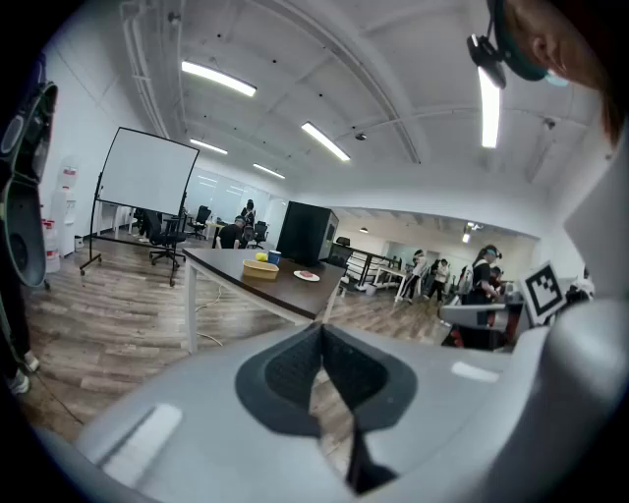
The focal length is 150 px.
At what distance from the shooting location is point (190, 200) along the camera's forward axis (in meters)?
3.717

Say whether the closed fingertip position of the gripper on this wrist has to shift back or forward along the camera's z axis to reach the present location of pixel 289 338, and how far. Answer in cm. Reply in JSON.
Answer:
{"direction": "back", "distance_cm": 3.2}

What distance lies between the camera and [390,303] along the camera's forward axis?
10.741 ft

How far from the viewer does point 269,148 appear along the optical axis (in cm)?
445.3

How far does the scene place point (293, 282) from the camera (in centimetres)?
72.6

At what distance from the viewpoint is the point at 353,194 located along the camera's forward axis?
13.985 ft

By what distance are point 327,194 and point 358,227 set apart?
5.364ft

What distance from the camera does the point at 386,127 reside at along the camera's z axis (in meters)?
2.384

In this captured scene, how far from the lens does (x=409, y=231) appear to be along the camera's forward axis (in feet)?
15.465

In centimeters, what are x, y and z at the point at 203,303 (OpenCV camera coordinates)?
(-131.4, 59.6, 142.1)

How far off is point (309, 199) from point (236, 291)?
214.54 inches

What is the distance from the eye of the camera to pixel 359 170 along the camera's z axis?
4094 millimetres

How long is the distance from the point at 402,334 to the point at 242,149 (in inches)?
271.45

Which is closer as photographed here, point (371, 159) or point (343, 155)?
point (343, 155)

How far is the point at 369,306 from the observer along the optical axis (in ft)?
9.064

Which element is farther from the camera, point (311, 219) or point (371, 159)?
point (371, 159)

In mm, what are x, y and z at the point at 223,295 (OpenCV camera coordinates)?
(-1252, 581, 1743)

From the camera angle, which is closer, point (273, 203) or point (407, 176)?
point (407, 176)

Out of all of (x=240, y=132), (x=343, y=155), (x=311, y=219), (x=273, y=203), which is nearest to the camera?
(x=311, y=219)

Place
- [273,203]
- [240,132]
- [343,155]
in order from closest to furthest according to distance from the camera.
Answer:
[343,155], [240,132], [273,203]

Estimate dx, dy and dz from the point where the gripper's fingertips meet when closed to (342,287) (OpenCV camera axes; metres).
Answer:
(0.539, 0.728, 3.054)

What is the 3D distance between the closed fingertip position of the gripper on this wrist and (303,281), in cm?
68.2

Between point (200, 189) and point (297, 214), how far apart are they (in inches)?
190.78

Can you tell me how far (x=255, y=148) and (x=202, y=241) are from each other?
11.687ft

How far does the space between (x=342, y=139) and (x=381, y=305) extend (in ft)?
13.624

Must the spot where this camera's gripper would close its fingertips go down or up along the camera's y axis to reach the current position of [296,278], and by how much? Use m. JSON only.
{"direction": "down", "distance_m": 0.094}

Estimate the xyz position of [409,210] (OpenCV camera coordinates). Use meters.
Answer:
(2.187, -0.981, 3.141)
